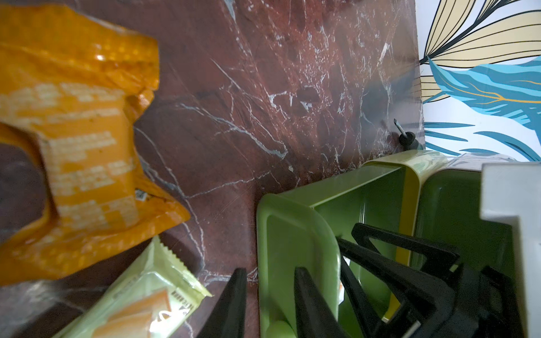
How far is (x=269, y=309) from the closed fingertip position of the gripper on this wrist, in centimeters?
8.2

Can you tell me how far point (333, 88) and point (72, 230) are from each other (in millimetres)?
222

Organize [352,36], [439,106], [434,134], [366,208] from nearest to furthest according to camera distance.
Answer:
[352,36] < [366,208] < [439,106] < [434,134]

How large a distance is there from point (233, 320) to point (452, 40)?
0.549 meters

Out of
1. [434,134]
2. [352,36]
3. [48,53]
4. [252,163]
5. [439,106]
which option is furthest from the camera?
[434,134]

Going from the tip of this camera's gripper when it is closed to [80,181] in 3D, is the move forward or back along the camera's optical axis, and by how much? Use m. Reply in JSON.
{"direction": "back", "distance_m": 0.030}

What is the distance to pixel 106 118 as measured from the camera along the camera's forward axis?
6.9 cm

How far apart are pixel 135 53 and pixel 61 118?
0.034 m

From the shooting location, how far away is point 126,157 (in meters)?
0.074

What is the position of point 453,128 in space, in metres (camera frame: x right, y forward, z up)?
(0.482, 0.496, 0.099)

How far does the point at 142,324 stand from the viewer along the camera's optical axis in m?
0.093

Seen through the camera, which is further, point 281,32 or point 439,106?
point 439,106

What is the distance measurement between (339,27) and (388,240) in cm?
20.7

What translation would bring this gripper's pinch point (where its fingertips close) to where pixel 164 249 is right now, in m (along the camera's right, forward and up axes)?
(-0.057, 0.007, 0.009)

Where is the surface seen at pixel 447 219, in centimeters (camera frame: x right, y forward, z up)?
(17.7, 18.8, -4.8)

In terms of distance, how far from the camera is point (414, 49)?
0.374m

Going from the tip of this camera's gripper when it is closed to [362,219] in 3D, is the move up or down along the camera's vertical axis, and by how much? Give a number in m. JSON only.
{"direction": "down", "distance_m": 0.021}

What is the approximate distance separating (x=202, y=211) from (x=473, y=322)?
154mm

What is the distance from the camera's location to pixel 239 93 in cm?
13.1

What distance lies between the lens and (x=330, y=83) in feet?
0.658

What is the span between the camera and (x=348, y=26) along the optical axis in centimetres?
20.9

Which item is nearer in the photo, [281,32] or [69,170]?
[69,170]

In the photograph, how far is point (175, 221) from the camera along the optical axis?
0.311ft

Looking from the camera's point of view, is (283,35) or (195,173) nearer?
(195,173)

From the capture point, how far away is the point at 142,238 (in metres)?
0.088

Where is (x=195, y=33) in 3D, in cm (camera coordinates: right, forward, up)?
(-4.2, 10.8, 7.2)

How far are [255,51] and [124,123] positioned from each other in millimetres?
98
